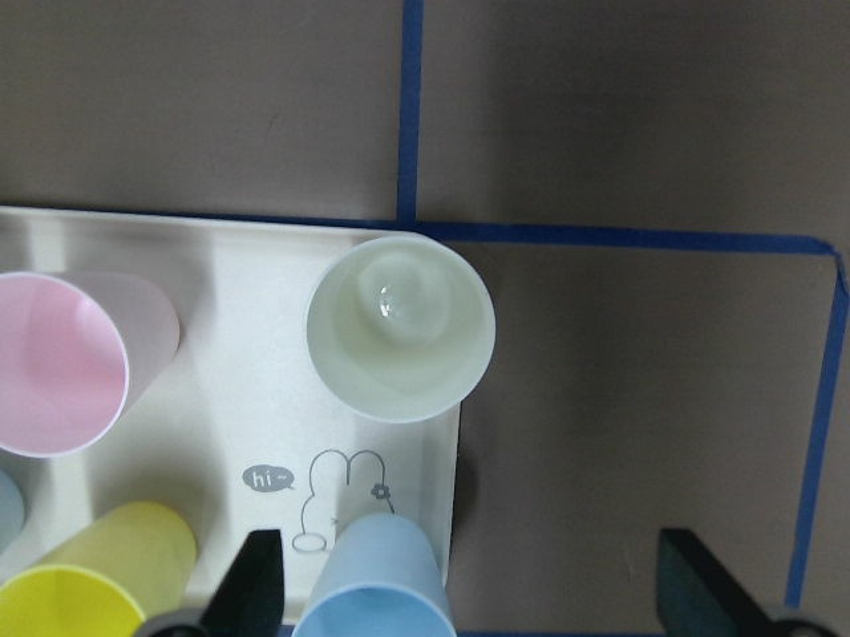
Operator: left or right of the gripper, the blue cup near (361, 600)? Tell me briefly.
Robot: To line up with the blue cup near (361, 600), the gripper must shift left.
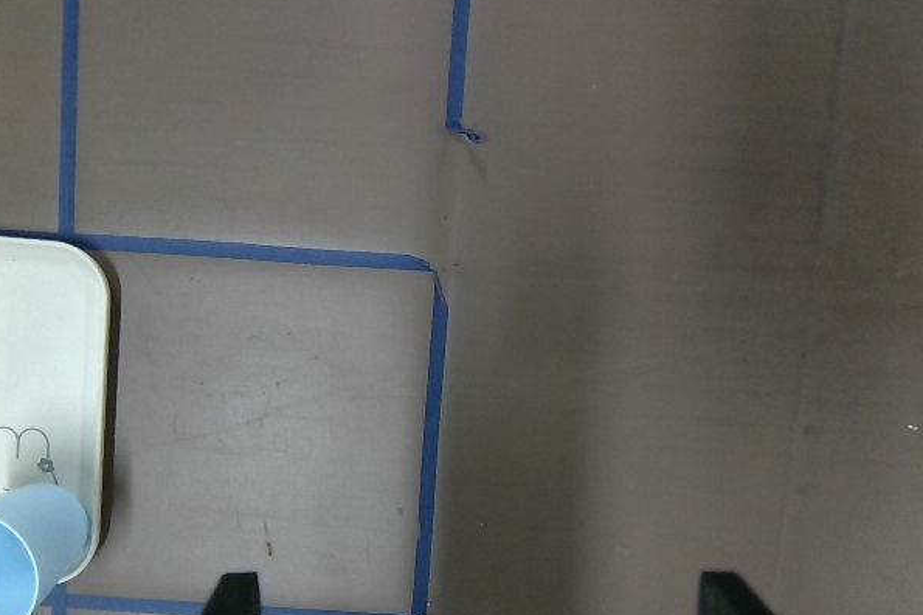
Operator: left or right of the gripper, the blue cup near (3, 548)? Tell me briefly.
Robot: To line up with the blue cup near (3, 548), the gripper must shift left.
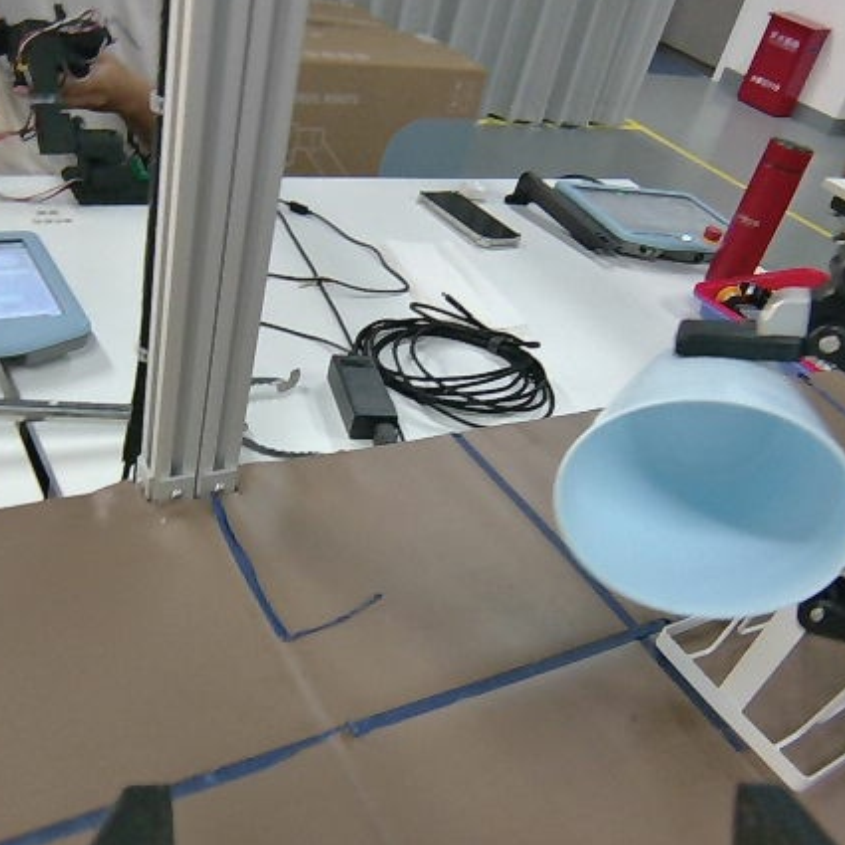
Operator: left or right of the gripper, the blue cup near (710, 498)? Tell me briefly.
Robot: To line up with the blue cup near (710, 498), the gripper must shift right.
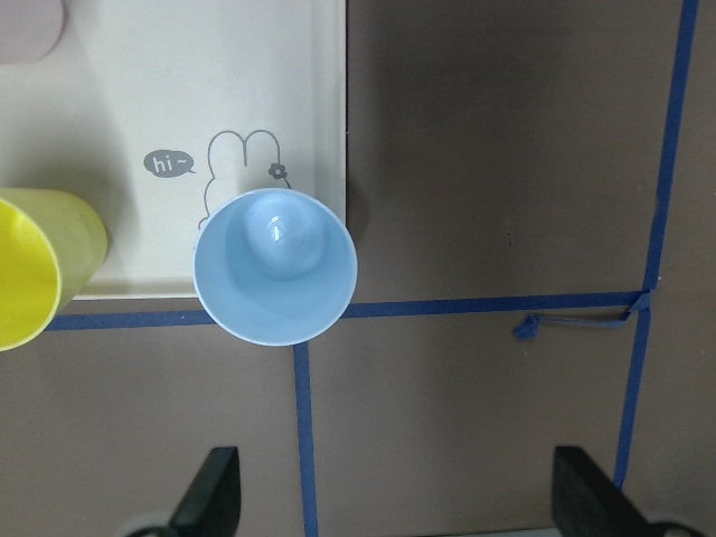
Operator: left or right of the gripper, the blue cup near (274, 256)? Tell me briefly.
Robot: To line up with the blue cup near (274, 256), the gripper must shift left.
